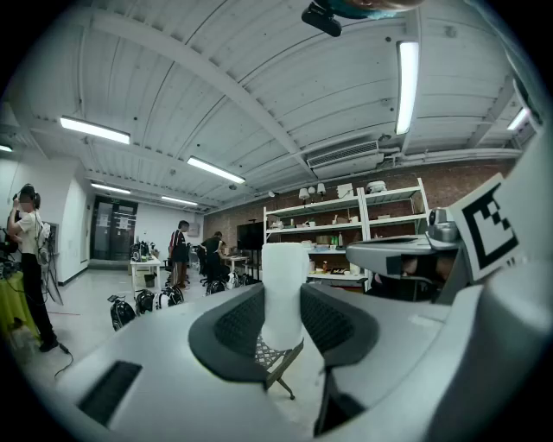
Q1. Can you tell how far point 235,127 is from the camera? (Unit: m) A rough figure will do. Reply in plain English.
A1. Along the camera's viewing axis, point 235,127 is 1.7 metres out.

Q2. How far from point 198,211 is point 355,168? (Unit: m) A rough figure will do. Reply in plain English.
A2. The Euclidean distance from point 355,168 to point 198,211 measures 6.2 metres.

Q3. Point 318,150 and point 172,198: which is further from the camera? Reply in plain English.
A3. From the camera's viewpoint, the farther of point 318,150 and point 172,198 is point 172,198.

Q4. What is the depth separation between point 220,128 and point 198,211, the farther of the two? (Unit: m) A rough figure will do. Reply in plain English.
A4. Along the optical axis, point 198,211 is offset behind point 220,128 by 3.8 metres.

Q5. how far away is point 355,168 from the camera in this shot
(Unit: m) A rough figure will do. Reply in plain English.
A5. From where the picture was taken, point 355,168 is about 2.3 metres away.

